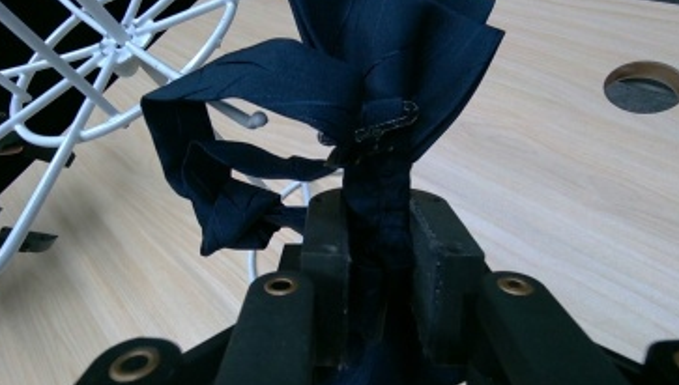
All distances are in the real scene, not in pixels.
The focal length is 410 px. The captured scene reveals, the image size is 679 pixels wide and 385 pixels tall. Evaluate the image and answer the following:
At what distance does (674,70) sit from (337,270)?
33.4cm

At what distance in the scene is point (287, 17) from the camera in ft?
1.57

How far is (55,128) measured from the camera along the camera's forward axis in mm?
668

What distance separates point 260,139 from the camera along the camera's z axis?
0.40m

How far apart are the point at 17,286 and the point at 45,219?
0.08 meters

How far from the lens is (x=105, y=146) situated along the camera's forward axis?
0.48 meters

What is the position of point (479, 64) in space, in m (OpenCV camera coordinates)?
(0.031, -0.028, 0.091)

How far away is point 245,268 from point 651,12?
1.235 ft

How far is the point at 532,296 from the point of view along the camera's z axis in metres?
0.07

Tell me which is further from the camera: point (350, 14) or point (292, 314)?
point (350, 14)

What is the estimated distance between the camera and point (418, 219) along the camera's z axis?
3.51 inches

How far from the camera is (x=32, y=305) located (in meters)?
0.39

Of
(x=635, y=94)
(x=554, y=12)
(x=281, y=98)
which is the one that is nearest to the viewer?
(x=281, y=98)

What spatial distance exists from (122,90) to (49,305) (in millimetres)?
283

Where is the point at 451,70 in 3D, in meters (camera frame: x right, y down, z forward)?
(0.025, -0.028, 0.092)

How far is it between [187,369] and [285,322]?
1.6cm

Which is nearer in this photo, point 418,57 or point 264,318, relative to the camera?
point 264,318

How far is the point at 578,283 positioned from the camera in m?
0.24

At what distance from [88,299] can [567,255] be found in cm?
39.9

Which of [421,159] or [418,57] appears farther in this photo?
[421,159]

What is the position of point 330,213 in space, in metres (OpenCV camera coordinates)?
(-0.002, 0.005, 0.092)

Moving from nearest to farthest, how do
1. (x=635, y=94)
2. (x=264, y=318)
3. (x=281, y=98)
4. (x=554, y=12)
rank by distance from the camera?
(x=264, y=318) < (x=281, y=98) < (x=635, y=94) < (x=554, y=12)

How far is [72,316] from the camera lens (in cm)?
37.0
